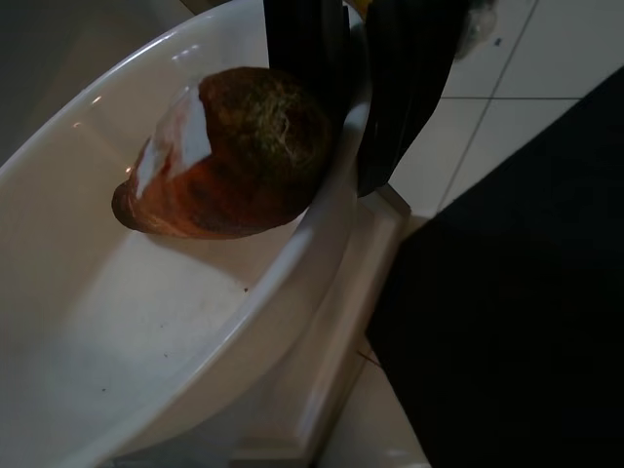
- pixel column 170, row 286 depth (from camera): 0.147 meters
- which nearer pixel column 260, row 307 vs pixel column 58, row 160: pixel column 260, row 307
- dist pixel column 155, row 292 to pixel column 24, row 204: 0.062 meters
- pixel column 155, row 292 distance from lens: 0.148 meters
- pixel column 293, row 154 camera distance: 0.066 meters
- pixel column 24, row 204 camera range: 0.150 meters
- depth at pixel column 116, row 124: 0.160 meters
